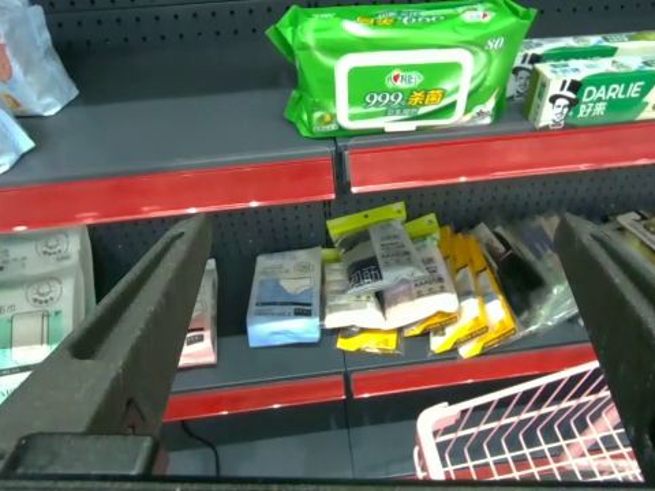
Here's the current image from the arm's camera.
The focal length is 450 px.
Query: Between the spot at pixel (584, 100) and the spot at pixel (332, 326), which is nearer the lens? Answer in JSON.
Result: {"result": "spot at pixel (584, 100)"}
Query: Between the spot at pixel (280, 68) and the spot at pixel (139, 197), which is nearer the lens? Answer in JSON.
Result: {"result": "spot at pixel (139, 197)"}
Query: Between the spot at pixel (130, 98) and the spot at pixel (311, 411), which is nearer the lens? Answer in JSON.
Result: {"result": "spot at pixel (130, 98)"}
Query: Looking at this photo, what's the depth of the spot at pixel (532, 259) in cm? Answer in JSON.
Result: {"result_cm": 76.8}
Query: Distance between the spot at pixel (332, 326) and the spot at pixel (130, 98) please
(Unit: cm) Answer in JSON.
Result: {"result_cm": 43.2}
